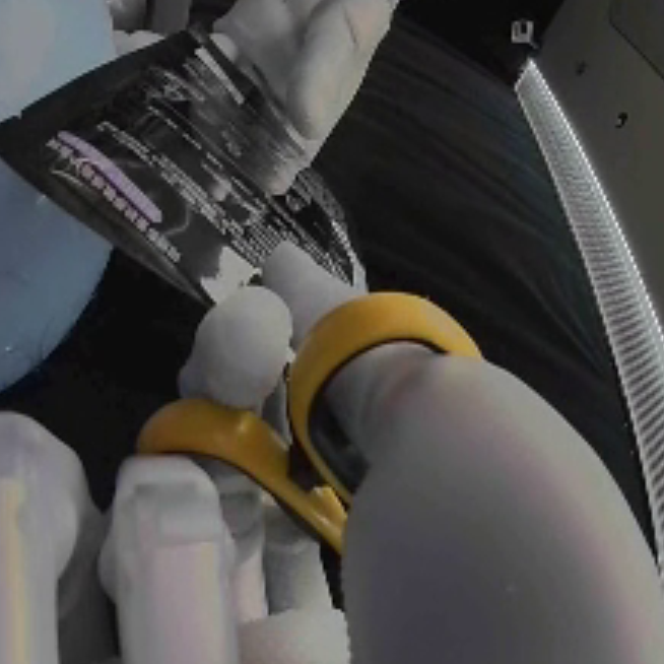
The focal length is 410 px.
**Which is at less depth: point <379, 65> or point <528, 83>?**
point <379, 65>

**Determine whether point <525, 65> is positioned farther from the camera than point <452, 290>. (Y/N)**
Y

**Depth of point <467, 217> from the viewer?**
approximately 1.39 meters

